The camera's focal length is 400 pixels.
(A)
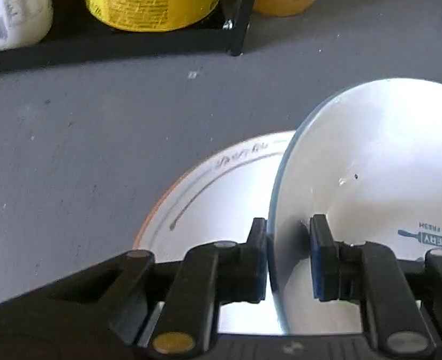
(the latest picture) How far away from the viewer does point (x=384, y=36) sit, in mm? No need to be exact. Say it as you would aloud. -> three hundred twenty millimetres
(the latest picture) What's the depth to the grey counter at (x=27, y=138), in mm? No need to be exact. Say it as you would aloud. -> two hundred twenty-nine millimetres
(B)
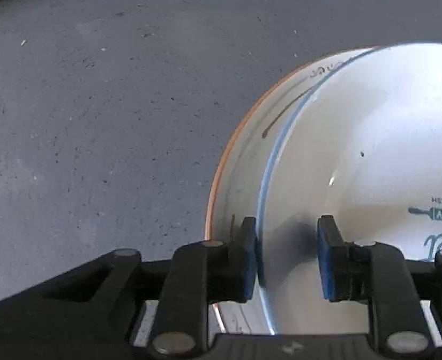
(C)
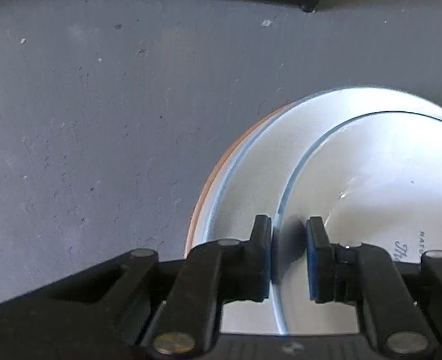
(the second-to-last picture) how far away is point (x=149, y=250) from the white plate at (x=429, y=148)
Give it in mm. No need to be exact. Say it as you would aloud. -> one hundred forty-three millimetres
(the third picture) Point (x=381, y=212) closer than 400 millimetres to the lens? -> yes
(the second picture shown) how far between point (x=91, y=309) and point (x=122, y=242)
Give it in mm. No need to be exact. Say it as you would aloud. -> one hundred sixteen millimetres
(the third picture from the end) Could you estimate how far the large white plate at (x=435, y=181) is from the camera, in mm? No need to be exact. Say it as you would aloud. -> one hundred eighty-seven millimetres
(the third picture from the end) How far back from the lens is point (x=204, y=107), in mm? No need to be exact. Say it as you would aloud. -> two hundred fifty-seven millimetres
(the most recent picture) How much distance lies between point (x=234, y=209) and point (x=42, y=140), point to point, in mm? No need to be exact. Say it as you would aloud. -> one hundred twenty-one millimetres
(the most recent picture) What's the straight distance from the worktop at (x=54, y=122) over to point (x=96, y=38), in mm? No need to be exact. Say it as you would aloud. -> sixty-one millimetres
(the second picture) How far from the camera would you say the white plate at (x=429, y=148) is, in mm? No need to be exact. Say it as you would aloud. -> one hundred seventy-three millimetres
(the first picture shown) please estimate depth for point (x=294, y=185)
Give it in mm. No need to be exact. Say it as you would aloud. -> one hundred fifty-six millimetres
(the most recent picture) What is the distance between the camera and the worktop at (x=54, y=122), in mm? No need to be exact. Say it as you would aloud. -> two hundred twelve millimetres
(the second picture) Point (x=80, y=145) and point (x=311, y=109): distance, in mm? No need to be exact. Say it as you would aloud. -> one hundred nineteen millimetres
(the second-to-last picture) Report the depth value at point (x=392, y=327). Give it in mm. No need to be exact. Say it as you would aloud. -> sixty-three millimetres
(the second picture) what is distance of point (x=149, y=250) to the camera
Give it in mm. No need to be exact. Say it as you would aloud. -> one hundred eighty-seven millimetres
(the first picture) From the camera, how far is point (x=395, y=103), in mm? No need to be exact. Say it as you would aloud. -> one hundred eighty millimetres
